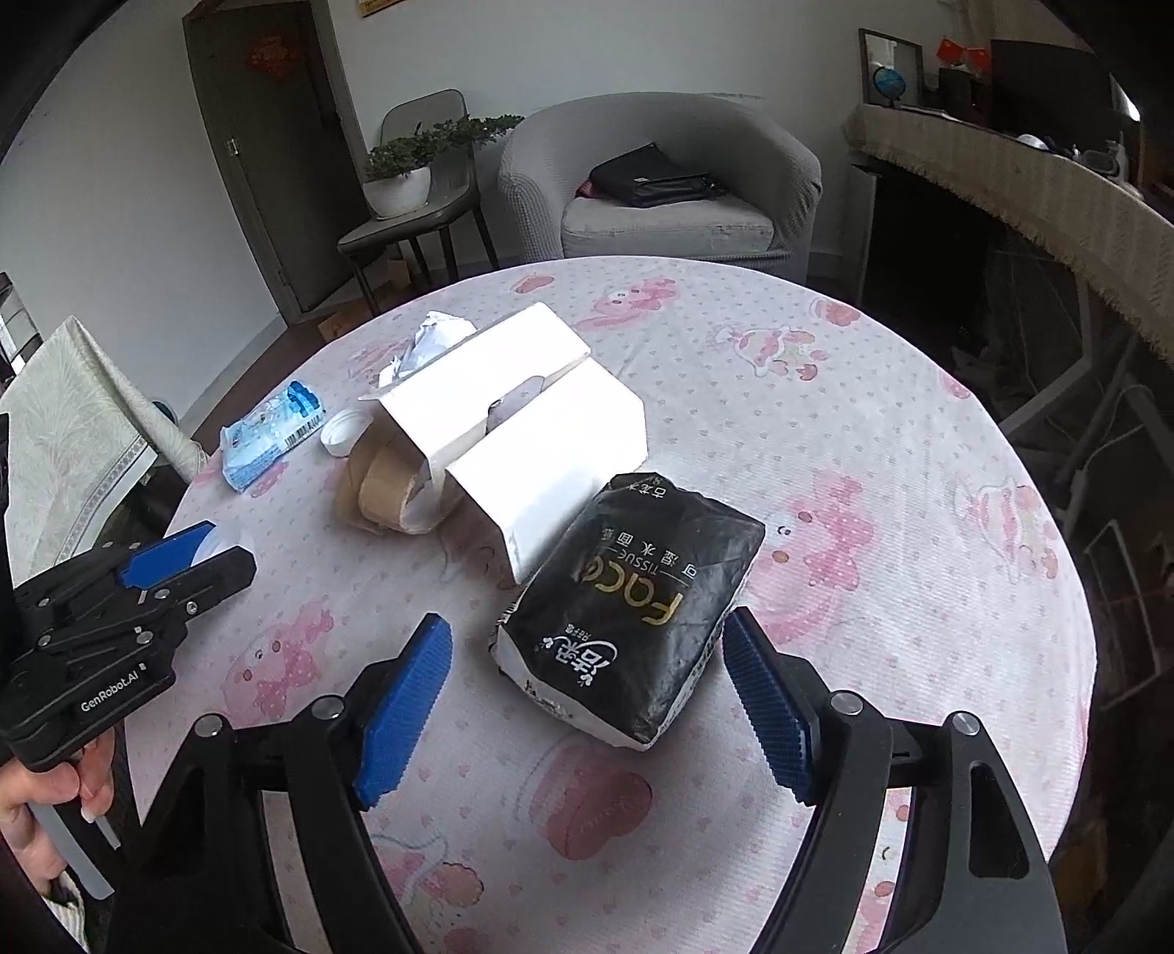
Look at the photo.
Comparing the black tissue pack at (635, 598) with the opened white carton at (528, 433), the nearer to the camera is the black tissue pack.
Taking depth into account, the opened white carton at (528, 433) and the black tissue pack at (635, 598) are 0.06 meters apart.
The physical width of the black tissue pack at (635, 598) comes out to 0.05 meters.
